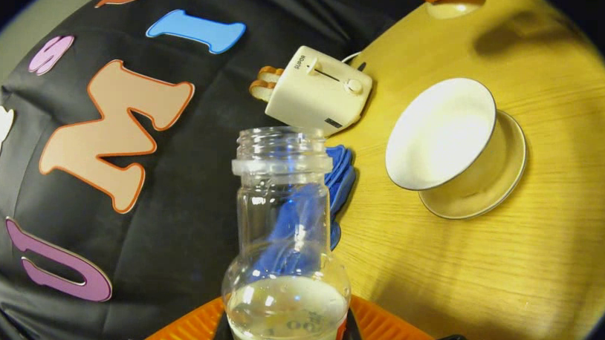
**Question:** What's the depth of the spot at pixel 224,225 in this frame? Tell me briefly.
**Answer:** 48.8 cm, roughly.

**Question:** how far away is the spot at pixel 271,335 from the camera in this shot
Tell me briefly.
**Answer:** Close to 7.4 cm.

**Question:** Work out whether the spot at pixel 308,69 or the spot at pixel 157,188 is the more distant one. Answer in a sentence.
**Answer:** The spot at pixel 157,188 is the farther one.

**Question:** How far into the scene is the spot at pixel 234,336, counting from the camera? Tell me briefly.
**Answer:** Roughly 8.2 cm.

**Question:** Give the 3D distance separating the spot at pixel 224,225 and the spot at pixel 308,69. Tell me briefly.
**Answer:** Just about 39.5 cm.

**Question:** Which is farther out, the spot at pixel 143,245 or the spot at pixel 383,275? Answer in a sentence.
**Answer:** The spot at pixel 143,245 is further.

**Question:** Length of the straight line joining the spot at pixel 383,275 and the spot at pixel 143,245? Tell me briefly.
**Answer:** About 49.5 cm.

**Question:** How far are the spot at pixel 234,336 and the spot at pixel 271,335 from each other? Answer in a sentence.
**Answer:** That's roughly 2.4 cm.

